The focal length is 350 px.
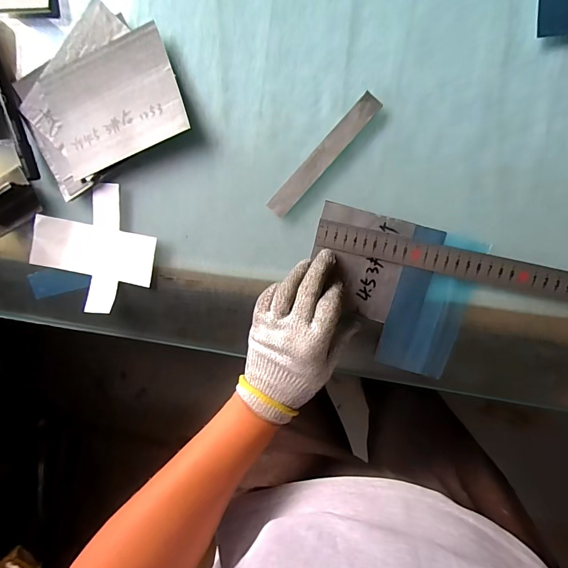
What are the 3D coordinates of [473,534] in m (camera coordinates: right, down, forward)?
(0.168, 0.223, 0.311)

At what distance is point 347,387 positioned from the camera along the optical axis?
124.1 centimetres

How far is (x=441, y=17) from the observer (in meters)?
0.328

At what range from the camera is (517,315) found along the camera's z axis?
0.346 m

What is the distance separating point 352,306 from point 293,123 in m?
0.197

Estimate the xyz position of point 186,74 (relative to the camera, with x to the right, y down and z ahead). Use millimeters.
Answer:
(-100, -214, 357)

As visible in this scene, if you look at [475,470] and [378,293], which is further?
[475,470]

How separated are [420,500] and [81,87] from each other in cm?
53.0

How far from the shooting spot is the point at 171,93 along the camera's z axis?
0.355m

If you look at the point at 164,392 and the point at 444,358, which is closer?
the point at 444,358

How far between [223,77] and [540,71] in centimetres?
30.1

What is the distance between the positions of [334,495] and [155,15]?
0.506 metres

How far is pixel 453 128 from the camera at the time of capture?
1.114ft

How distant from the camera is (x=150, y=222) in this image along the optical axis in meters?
0.386

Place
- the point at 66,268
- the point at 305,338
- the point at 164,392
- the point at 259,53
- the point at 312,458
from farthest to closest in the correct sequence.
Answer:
the point at 164,392
the point at 312,458
the point at 66,268
the point at 259,53
the point at 305,338

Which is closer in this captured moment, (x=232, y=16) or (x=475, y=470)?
(x=232, y=16)

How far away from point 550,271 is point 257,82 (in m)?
0.338

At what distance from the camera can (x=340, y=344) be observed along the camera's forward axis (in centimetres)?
34.7

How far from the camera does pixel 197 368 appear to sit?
133.8cm

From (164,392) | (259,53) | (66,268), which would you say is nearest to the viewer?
(259,53)

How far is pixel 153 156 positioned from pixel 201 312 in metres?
0.175

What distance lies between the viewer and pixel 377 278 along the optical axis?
357mm

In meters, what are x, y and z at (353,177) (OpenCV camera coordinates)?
(0.070, -0.107, 0.349)
